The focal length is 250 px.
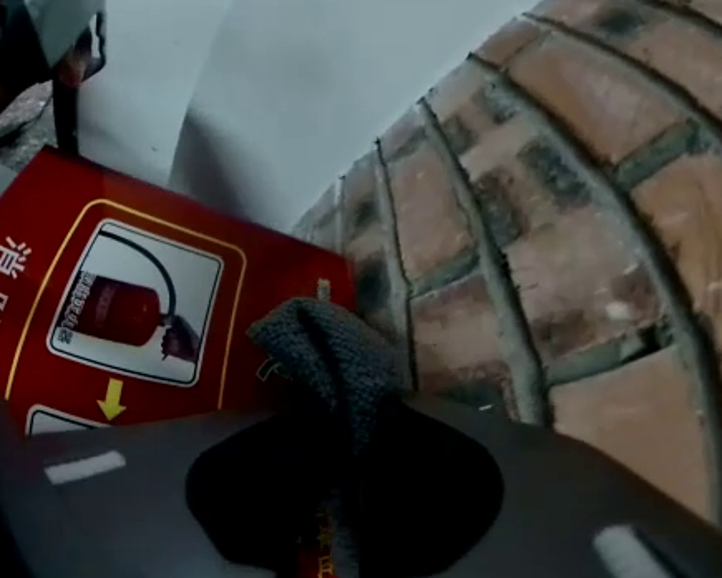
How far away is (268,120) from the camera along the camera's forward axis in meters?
0.21

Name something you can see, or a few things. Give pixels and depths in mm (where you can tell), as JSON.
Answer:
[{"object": "brown brick wall", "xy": [624, 180]}, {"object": "red fire extinguisher box", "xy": [78, 296]}, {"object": "dark grey knitted cloth", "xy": [327, 352], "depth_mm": 98}]

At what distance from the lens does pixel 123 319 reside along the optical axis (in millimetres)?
78

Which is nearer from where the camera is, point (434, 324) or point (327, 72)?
point (434, 324)

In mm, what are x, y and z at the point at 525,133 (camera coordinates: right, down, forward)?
(90, -82, 107)

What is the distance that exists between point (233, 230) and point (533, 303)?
5.82 inches

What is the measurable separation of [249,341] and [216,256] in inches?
1.76

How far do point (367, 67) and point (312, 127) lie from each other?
0.08 m

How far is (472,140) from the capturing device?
136 millimetres

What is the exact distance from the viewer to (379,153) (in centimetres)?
22.2

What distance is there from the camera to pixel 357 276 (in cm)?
19.8

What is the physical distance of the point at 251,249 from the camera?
0.13 m

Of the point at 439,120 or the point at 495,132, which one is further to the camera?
the point at 439,120

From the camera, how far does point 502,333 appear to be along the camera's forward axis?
0.10 metres

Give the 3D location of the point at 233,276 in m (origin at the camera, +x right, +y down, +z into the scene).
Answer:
(-0.063, -0.005, 0.115)

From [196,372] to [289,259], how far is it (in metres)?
0.08

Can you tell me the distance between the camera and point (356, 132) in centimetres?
22.7

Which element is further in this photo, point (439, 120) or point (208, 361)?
point (439, 120)
